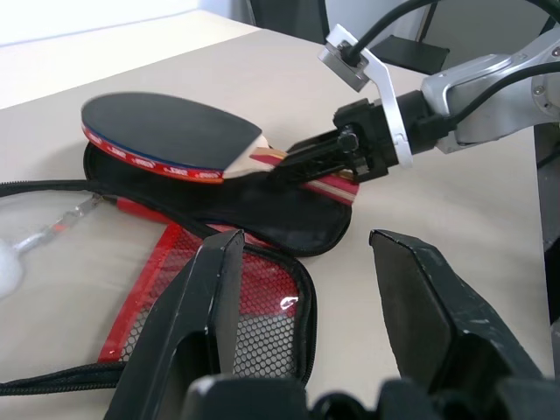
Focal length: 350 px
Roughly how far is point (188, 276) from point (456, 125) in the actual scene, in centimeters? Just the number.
23.4
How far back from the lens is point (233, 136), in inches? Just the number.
13.1
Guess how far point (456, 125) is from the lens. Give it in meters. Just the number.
0.241
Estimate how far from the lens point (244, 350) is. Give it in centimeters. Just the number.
21.6
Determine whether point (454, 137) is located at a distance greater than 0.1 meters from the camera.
yes
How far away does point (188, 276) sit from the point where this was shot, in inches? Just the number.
2.8
